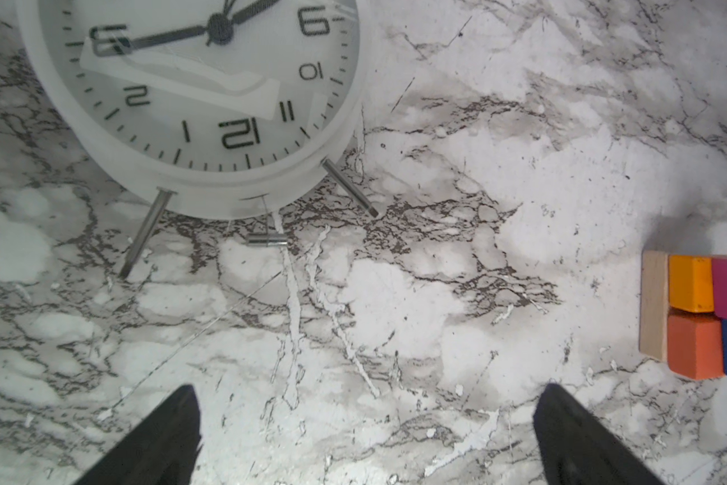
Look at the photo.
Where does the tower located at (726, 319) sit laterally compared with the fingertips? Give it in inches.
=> right 7.9
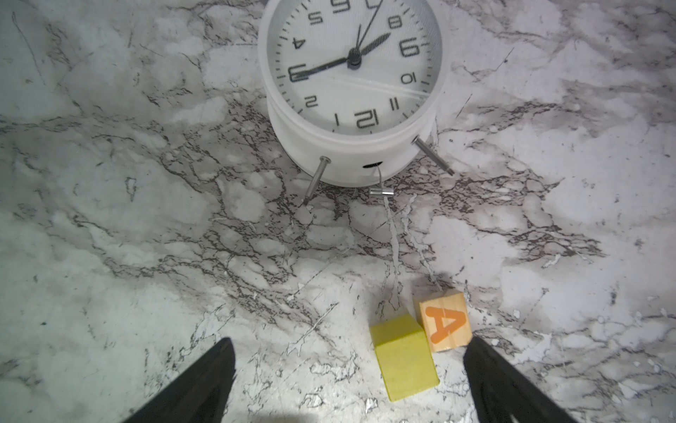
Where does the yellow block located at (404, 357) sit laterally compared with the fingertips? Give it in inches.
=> right 1.3
